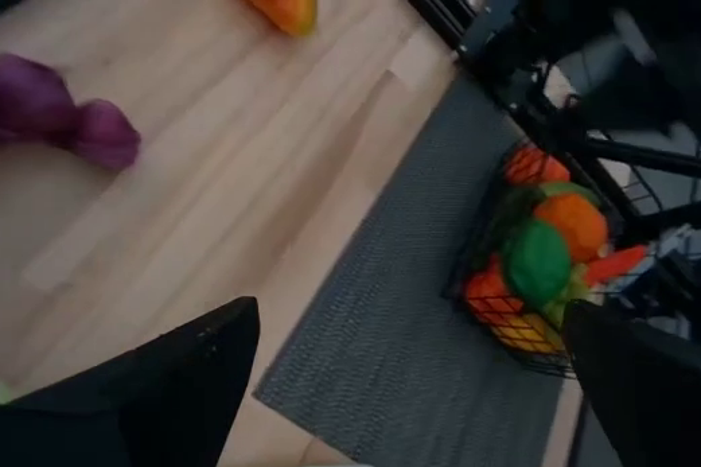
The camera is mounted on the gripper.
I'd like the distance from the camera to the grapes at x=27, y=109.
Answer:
In this image, the depth of the grapes at x=27, y=109 is roughly 26.4 cm.
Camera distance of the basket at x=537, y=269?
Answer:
Seen from the camera, the basket at x=537, y=269 lies at a depth of 40.2 cm.
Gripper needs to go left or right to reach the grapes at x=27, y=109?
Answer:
To line up with the grapes at x=27, y=109, the gripper must shift left.
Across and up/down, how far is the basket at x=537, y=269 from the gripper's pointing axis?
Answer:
The sideways and vertical offset from the gripper's axis to the basket at x=537, y=269 is 13.4 cm right and 10.1 cm down.
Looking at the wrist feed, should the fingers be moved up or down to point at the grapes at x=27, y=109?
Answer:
In the camera picture, the jaws need to travel toward the grapes at x=27, y=109 by going up.
